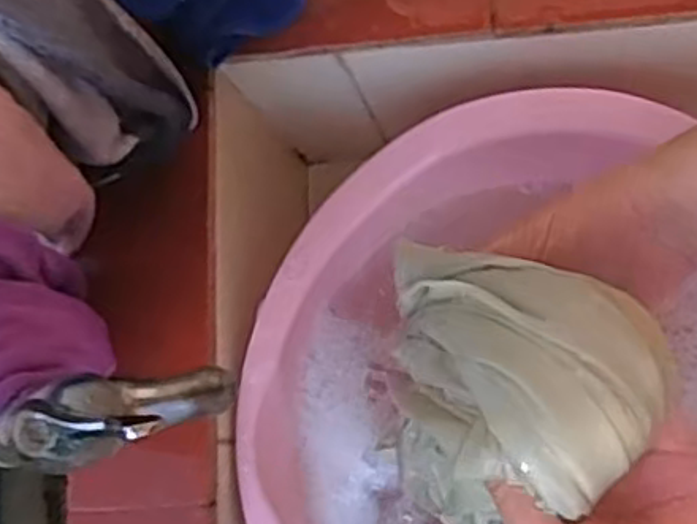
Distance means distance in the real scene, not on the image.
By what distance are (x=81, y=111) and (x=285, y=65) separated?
0.547 ft

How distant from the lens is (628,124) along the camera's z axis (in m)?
0.497

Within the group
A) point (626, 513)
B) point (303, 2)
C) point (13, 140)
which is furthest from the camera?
point (303, 2)

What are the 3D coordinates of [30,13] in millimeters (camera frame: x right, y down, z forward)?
(-116, -92, 364)

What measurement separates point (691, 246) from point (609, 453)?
0.464 feet

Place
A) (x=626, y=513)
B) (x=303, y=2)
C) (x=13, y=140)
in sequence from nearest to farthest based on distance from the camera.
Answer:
(x=626, y=513), (x=13, y=140), (x=303, y=2)

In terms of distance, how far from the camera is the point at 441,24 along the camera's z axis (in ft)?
1.702

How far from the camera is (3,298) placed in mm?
347

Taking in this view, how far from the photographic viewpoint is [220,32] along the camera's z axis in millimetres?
532

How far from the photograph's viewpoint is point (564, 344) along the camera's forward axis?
314 mm

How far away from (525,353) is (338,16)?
0.282m

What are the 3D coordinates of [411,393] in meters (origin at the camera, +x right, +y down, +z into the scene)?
(0.026, 0.052, 0.365)

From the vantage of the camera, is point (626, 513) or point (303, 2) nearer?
point (626, 513)

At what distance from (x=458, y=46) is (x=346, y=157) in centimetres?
17.9

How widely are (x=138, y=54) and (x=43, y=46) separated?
0.309 feet

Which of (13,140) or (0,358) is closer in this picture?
(0,358)

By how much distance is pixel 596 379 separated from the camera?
0.307m

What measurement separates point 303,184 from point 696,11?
1.028 feet

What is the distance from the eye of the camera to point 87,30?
406 mm

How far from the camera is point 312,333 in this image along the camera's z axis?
1.818 ft

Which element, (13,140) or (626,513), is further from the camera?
(13,140)

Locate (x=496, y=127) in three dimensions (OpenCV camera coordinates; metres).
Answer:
(0.083, -0.074, 0.509)

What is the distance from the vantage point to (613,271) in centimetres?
42.1
